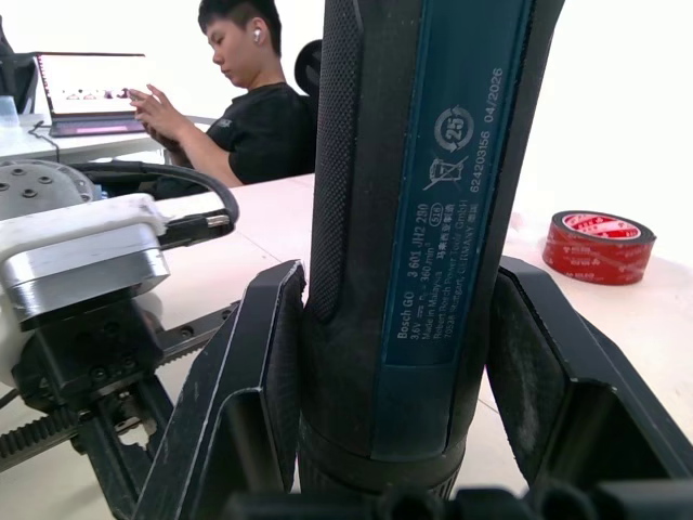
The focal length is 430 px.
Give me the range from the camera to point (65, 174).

It's about 16.4 cm away.

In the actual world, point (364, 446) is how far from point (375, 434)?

They're about 0.4 cm apart.

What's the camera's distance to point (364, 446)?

Approximately 8.0 cm.

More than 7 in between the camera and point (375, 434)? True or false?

False

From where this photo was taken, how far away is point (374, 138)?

It's about 6.3 cm away.

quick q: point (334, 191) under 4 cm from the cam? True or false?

False

